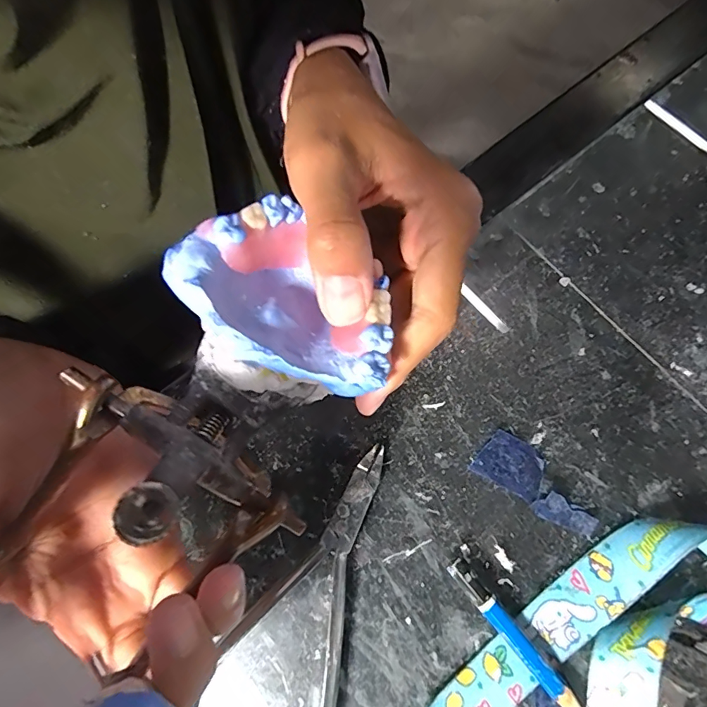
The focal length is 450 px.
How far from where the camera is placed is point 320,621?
6.88 inches

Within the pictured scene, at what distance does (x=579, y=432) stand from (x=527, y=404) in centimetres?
2.4

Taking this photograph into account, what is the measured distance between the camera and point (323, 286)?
139 mm

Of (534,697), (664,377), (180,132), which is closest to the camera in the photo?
(534,697)

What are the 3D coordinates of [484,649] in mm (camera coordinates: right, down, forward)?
(49, 111, 169)

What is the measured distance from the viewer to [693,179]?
0.753ft

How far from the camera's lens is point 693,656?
0.533 ft

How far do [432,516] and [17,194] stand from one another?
22.7cm

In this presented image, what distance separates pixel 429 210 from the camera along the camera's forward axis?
148mm

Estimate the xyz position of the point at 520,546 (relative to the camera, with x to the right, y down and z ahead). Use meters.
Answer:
(0.067, 0.077, 0.180)

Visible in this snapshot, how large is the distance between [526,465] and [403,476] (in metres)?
0.051

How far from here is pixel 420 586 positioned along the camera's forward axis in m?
0.178

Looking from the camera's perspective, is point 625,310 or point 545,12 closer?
point 625,310

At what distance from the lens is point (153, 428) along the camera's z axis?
0.404ft

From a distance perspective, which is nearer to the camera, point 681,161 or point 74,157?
point 74,157

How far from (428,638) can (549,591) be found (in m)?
0.050

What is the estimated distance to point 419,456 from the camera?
0.192 m

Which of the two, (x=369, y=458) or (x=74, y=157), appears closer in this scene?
(x=369, y=458)

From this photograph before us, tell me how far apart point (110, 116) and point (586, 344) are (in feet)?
0.773

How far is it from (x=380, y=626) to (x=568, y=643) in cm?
7.0

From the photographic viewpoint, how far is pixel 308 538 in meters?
0.184

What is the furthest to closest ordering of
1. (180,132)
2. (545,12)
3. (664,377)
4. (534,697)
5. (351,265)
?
1. (545,12)
2. (180,132)
3. (664,377)
4. (534,697)
5. (351,265)

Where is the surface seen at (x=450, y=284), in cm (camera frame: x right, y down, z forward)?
(3.2, -2.3, 14.9)
